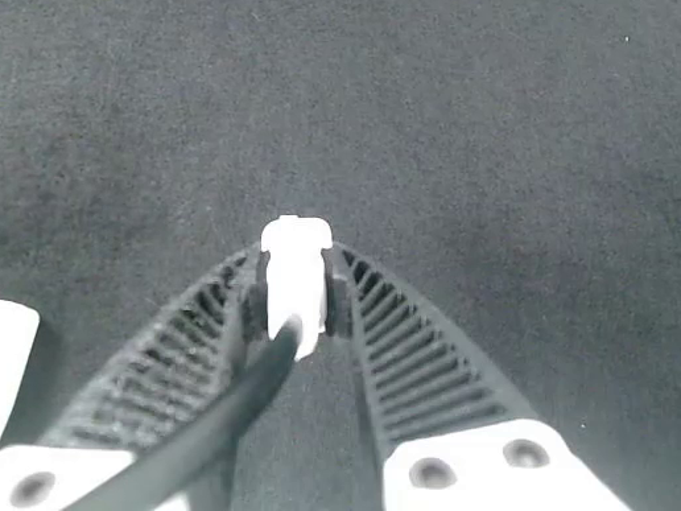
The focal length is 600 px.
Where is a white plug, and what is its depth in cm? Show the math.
Position in the image: (296, 237)
Edge pixels: (268, 288), (325, 288)
Apparent size = 325 - 268 = 57 px
Physical size ~ 1.1 cm
Distance from the camera = focal length * physical size / apparent size = 600 * 1.1 / 57 = 11.6 cm
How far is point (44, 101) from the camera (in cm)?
23.2
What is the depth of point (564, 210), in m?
0.222
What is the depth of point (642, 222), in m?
0.221
